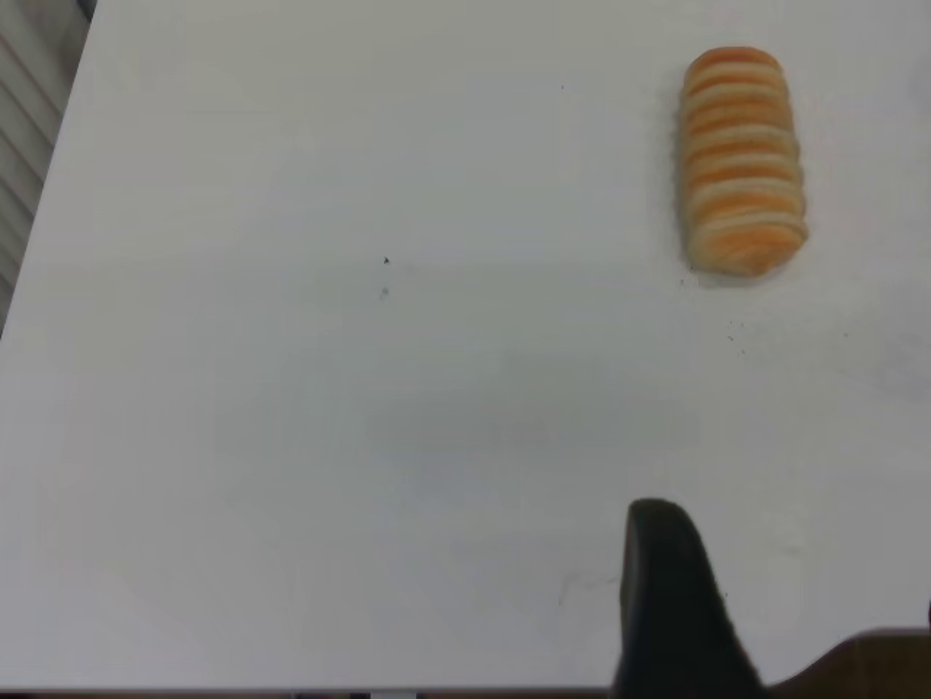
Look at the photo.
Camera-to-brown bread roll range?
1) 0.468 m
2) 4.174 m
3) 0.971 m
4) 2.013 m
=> 1
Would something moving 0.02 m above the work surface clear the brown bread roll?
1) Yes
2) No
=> 2
